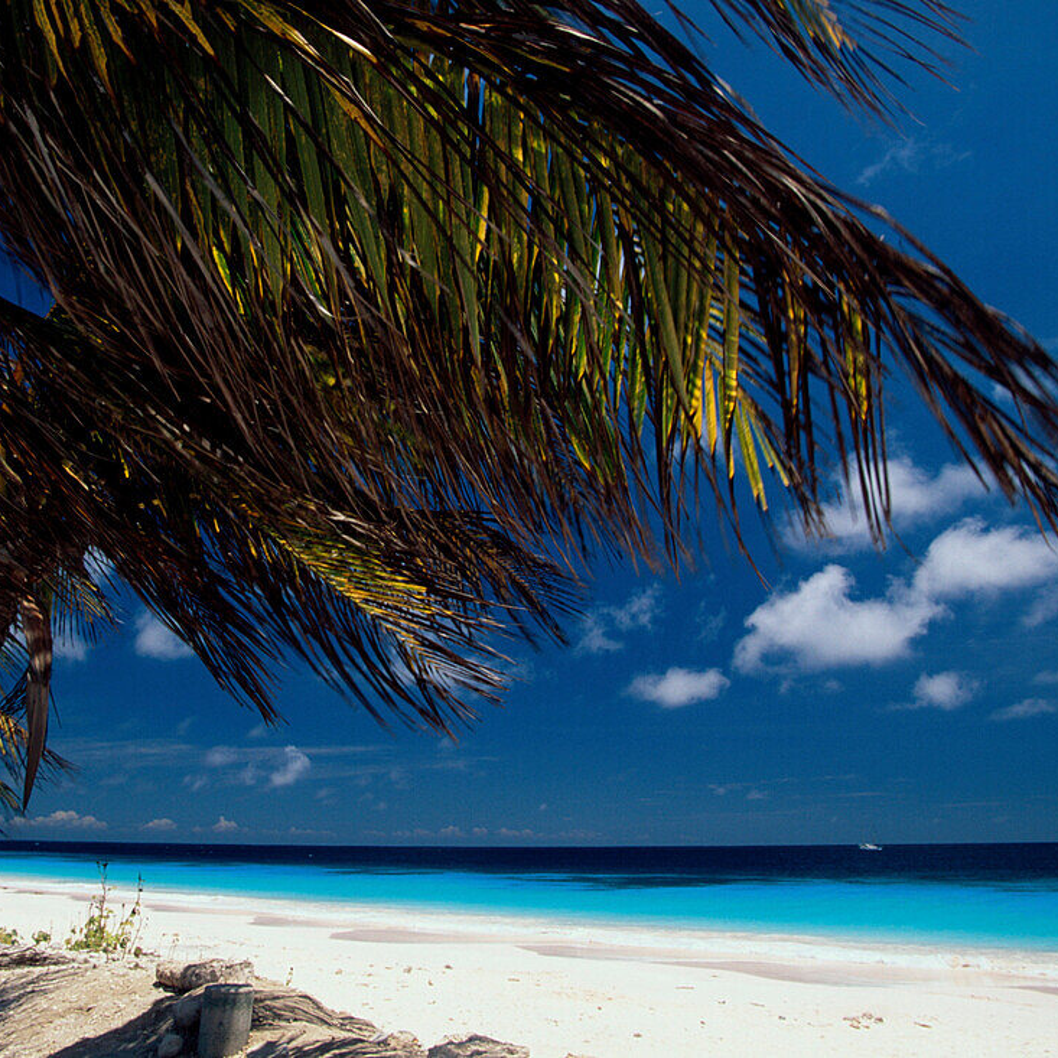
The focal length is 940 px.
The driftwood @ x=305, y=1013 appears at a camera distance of 4.42 m.
